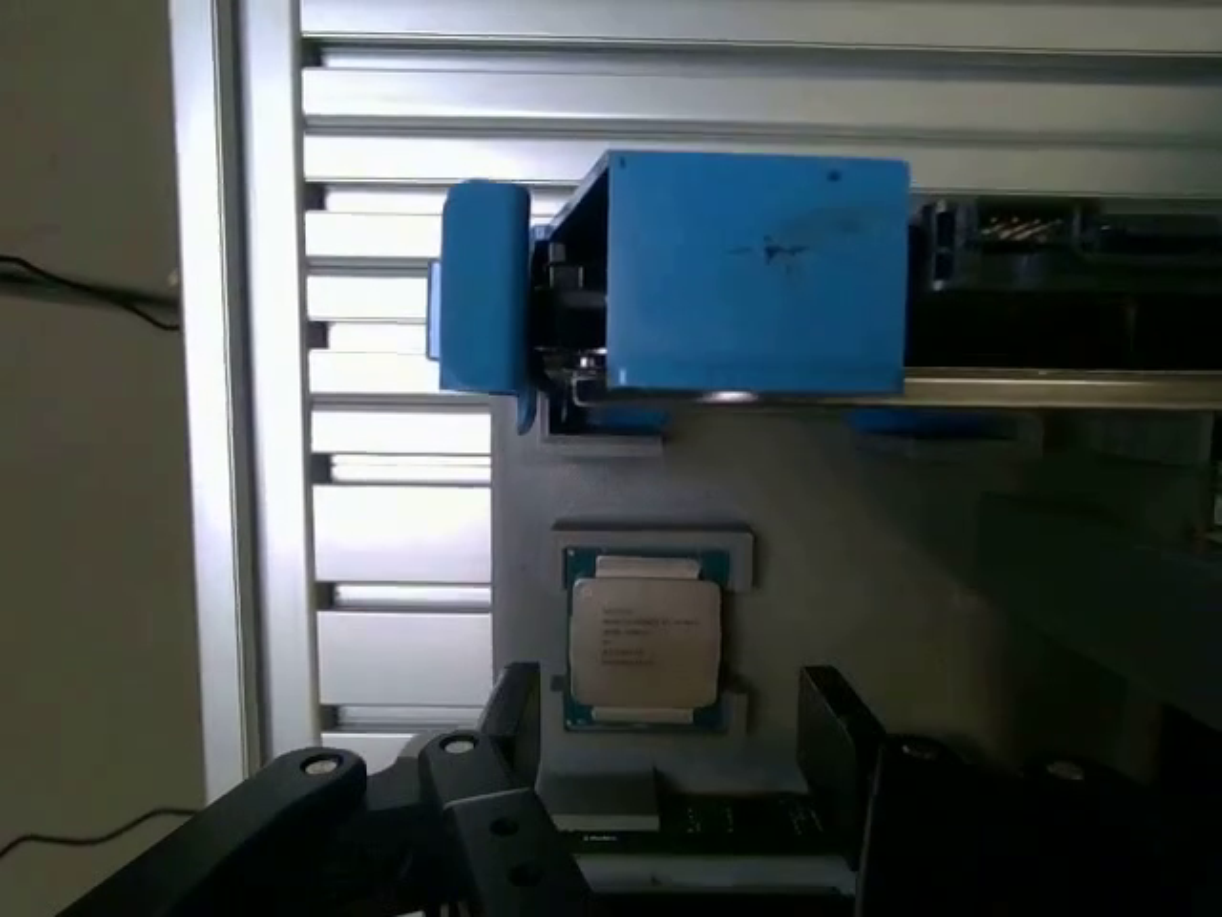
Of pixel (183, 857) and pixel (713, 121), pixel (183, 857) is higher.
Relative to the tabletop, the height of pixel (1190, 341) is 15.2 cm.
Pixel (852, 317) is 15.9 cm above the tabletop.
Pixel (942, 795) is 13.3 cm above the tabletop.
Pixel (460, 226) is 16.3 cm above the tabletop.
